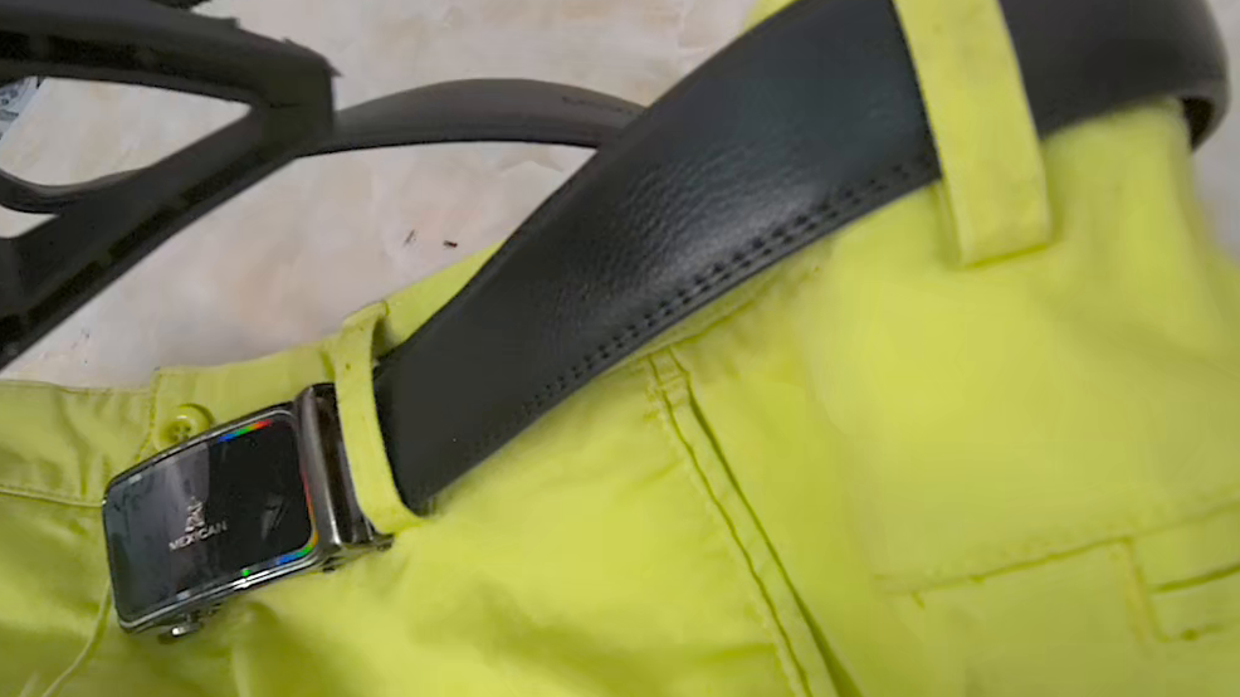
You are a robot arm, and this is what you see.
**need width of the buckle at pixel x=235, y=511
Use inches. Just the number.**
1.5

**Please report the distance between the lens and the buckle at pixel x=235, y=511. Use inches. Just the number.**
7.6

